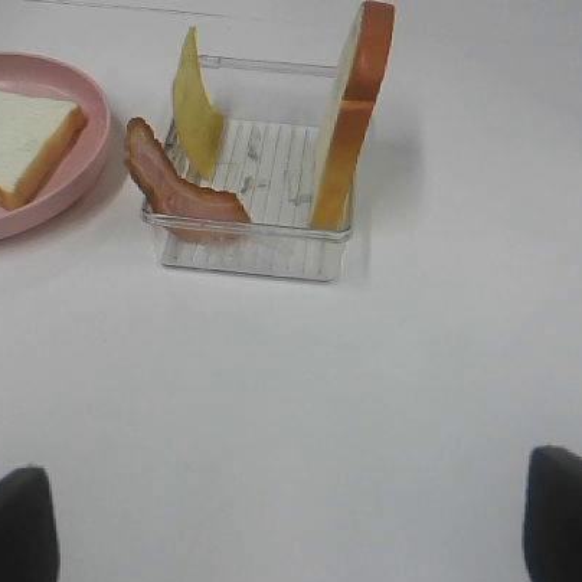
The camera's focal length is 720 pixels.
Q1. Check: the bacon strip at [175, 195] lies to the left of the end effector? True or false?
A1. true

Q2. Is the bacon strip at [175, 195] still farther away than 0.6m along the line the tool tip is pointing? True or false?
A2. false

